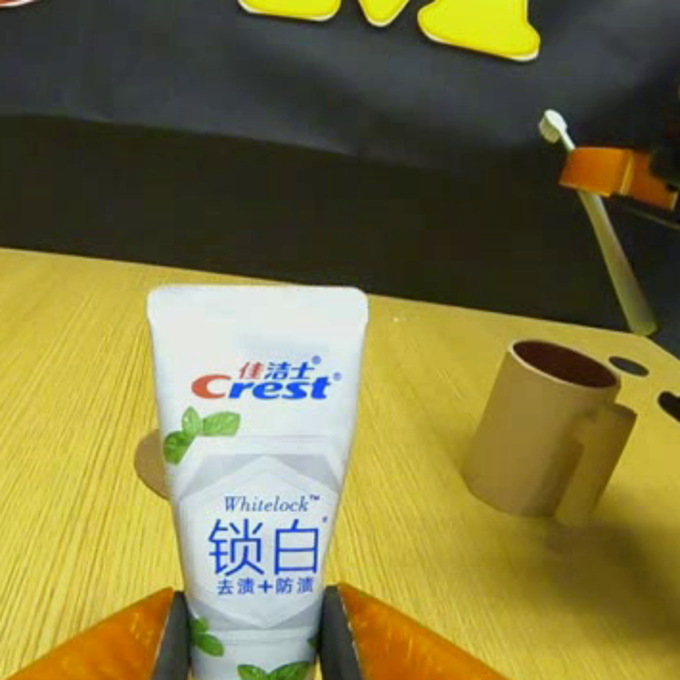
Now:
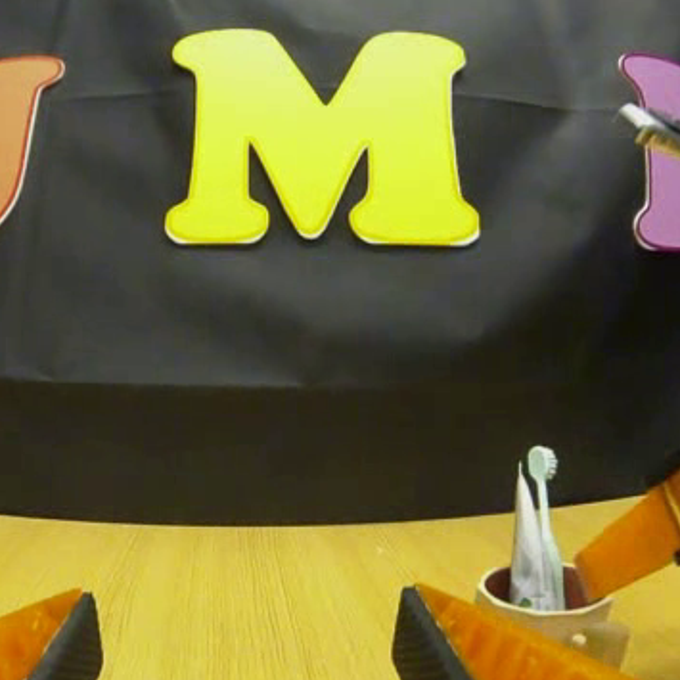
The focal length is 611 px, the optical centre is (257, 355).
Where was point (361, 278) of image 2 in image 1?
[420, 69]
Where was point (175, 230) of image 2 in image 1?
[247, 0]
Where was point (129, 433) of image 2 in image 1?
[174, 185]
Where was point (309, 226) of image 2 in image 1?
[378, 15]
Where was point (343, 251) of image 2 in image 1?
[408, 43]
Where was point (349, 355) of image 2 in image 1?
[394, 139]
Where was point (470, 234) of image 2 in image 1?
[529, 52]
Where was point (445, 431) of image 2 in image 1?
[479, 219]
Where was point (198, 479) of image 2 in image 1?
[232, 235]
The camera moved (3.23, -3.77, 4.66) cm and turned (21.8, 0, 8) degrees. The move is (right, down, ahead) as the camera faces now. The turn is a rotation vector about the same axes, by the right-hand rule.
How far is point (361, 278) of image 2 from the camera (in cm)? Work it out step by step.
In image 1: (420, 69)
Lens distortion: too large to triangulate
Depth by eye ≈ 64.2 cm
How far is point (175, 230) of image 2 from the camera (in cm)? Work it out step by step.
In image 1: (247, 0)
Lens distortion: too large to triangulate
Depth by eye ≈ 63.0 cm
